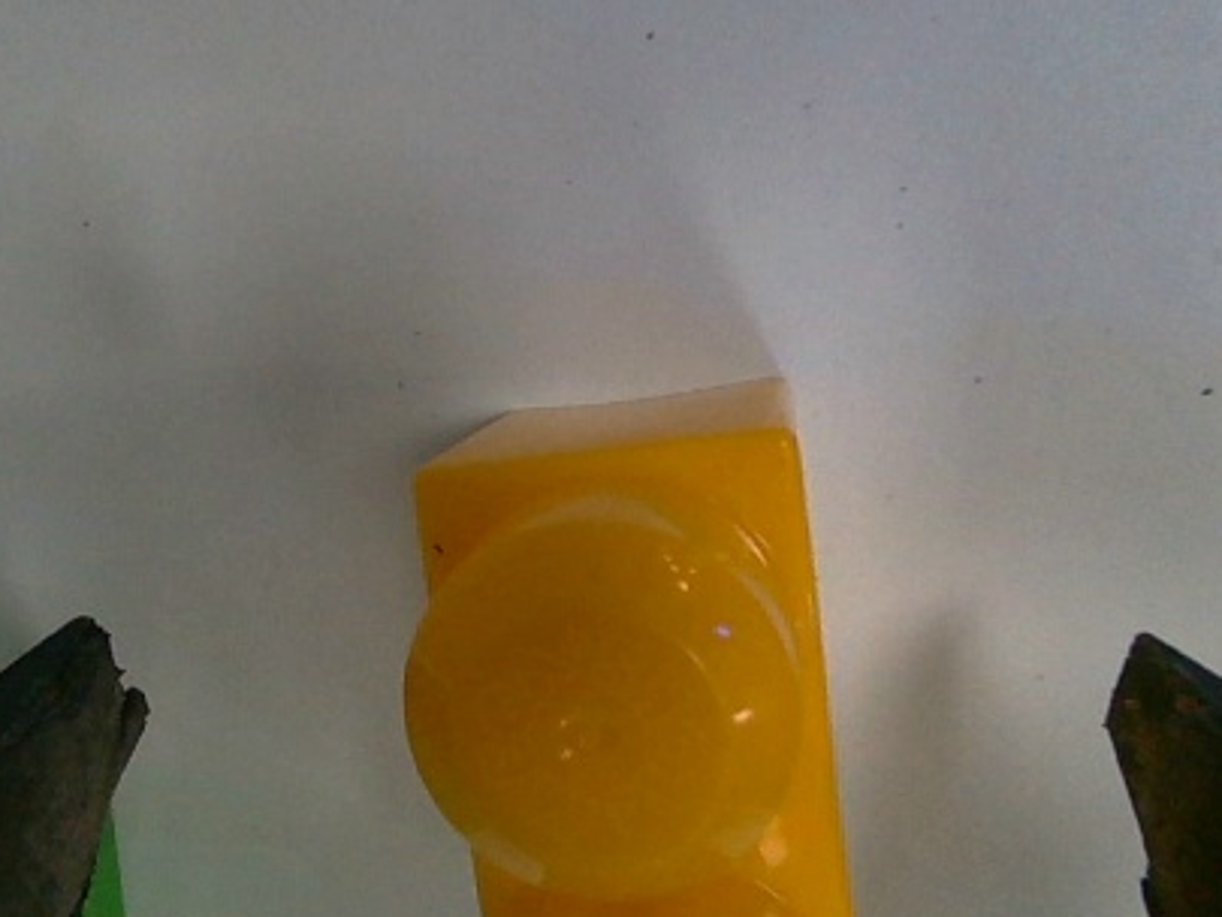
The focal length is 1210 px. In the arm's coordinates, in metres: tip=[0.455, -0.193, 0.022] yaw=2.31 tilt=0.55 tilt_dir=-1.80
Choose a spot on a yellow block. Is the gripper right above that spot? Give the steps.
Yellow block: at (614, 698)
Spot straight below the gripper: (609, 663)
Error right in the picture ≈ 0.005 m
Error up in the picture ≈ 0.004 m
Picture right, in the arm's axes = (cos(yaw), sin(yaw)) = (cos(2.31), sin(2.31)) = (-0.674, 0.739)
Picture up, in the arm's axes = (-sin(yaw), cos(yaw)) = (-0.739, -0.674)
Move = error right × picture right + error up × picture up = 0.005 × (-0.674, 0.739) + 0.004 × (-0.739, -0.674) = (-0.006, 0.001) m
Goal = tip + move = (0.455, -0.193) + (-0.006, 0.001) = (0.449, -0.192) m
Length of the move = √((-0.006)² + 0.001²) = 0.006 m
Lined up (within 0.02 m)? 0.006 < 0.02, so yes
